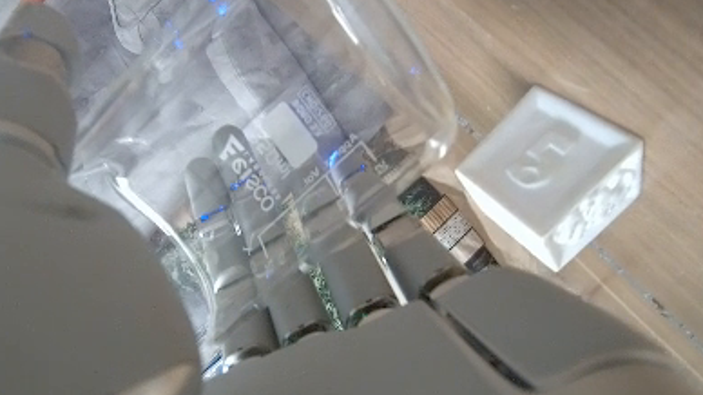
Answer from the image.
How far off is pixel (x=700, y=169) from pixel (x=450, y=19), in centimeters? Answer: ~12.5 cm
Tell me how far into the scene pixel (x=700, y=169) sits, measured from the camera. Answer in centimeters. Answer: ~17.0 cm
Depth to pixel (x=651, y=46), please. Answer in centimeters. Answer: ~14.0 cm
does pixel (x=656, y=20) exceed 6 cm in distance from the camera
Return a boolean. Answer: true
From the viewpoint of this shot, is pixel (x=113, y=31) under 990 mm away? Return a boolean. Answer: true
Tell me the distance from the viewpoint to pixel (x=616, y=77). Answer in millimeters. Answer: ~164 mm
